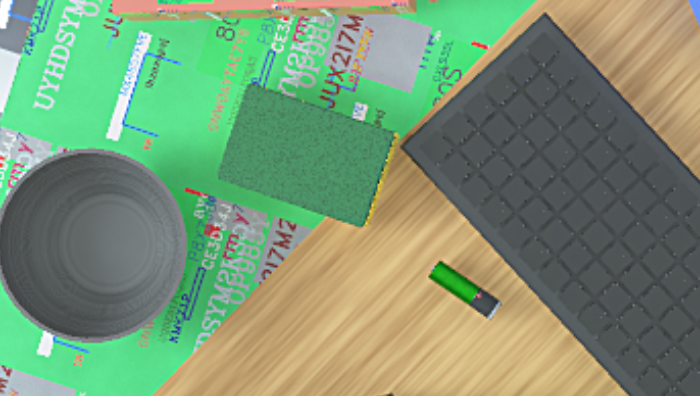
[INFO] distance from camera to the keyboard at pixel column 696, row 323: 0.899 m
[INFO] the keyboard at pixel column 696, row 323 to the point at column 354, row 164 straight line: 0.246 m
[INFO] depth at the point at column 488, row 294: 0.924 m
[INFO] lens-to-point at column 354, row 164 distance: 0.919 m
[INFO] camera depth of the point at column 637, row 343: 0.905 m
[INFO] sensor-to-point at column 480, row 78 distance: 0.921 m
